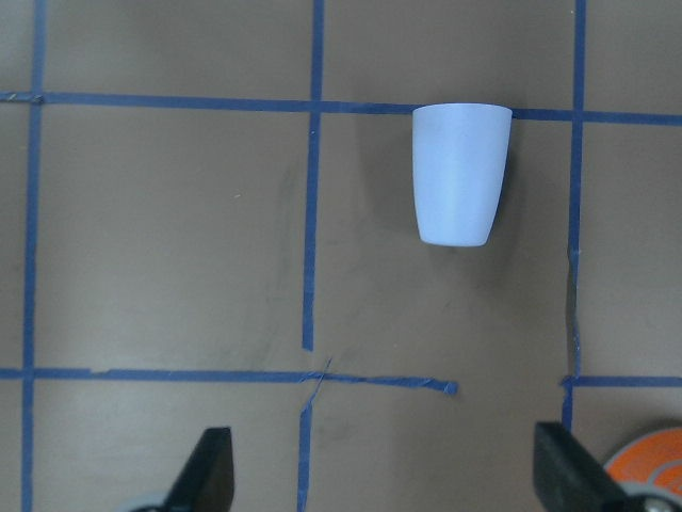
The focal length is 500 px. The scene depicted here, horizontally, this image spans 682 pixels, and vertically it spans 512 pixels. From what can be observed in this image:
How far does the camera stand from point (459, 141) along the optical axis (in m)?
0.38

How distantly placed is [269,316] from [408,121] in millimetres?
214

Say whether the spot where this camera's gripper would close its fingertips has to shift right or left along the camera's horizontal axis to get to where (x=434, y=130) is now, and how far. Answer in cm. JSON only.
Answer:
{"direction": "right", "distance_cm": 5.9}

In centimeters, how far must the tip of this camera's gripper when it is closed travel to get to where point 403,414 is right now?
30.1

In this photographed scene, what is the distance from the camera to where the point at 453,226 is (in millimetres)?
388

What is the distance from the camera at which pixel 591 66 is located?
444 millimetres

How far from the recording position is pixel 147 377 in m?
0.44

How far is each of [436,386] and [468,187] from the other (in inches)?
7.22

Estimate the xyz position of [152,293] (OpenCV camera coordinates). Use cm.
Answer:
(-16.7, 3.2, 43.6)

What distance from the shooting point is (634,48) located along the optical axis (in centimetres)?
44.4

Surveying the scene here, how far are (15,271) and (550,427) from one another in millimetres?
453

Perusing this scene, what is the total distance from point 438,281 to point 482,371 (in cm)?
9.2

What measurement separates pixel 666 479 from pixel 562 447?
34.6 cm

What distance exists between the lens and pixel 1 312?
0.43 m

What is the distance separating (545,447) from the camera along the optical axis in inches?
5.38

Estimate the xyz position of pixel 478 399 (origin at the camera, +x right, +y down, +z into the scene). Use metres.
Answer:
(0.124, 0.128, 0.449)

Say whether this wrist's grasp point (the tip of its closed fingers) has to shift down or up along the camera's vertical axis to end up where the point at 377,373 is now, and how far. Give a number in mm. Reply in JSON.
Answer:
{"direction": "down", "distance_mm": 46}

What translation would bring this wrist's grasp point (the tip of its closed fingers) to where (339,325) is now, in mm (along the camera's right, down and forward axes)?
(-15, 3, 282)

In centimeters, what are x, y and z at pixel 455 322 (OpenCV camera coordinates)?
(10.2, 5.8, 44.7)

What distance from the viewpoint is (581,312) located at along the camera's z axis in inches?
17.71

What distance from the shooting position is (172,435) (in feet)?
1.44

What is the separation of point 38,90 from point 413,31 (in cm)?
33.1
